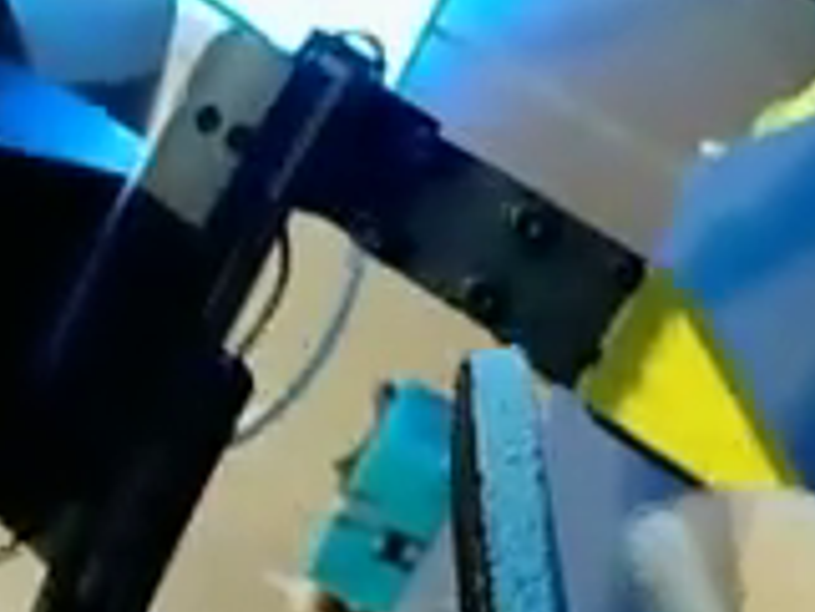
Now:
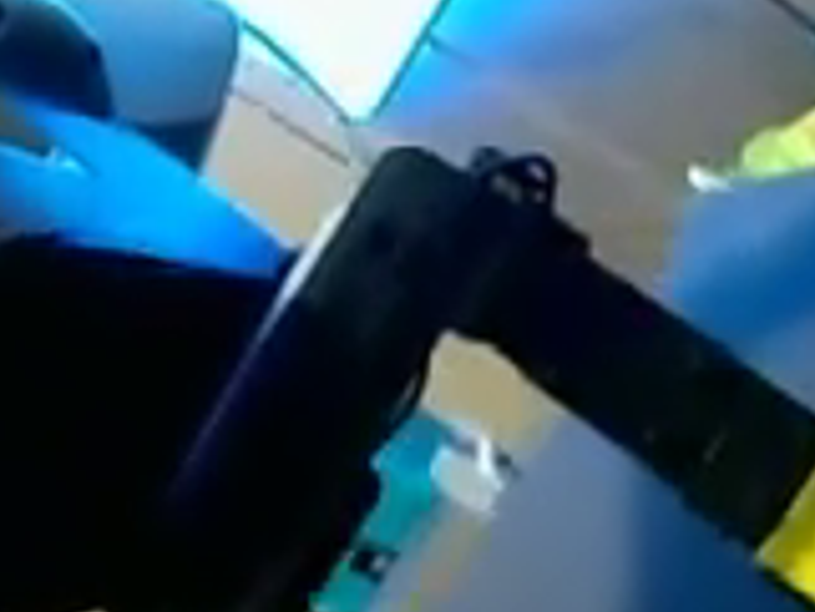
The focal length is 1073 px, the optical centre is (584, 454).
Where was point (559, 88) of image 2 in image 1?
[567, 71]
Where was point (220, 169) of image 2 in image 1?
hidden
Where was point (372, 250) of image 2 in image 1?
[202, 128]
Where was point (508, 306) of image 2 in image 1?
[329, 171]
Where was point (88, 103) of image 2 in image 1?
[0, 50]
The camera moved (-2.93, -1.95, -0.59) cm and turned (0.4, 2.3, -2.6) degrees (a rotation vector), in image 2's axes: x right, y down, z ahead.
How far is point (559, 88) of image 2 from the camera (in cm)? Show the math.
Same point in image 1: (567, 71)
Lens distortion: too large to triangulate
Depth by eye ≈ 202.5 cm
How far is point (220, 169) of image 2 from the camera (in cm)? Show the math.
Same point in image 1: hidden, so can't triangulate
Depth by eye ≈ 218.3 cm
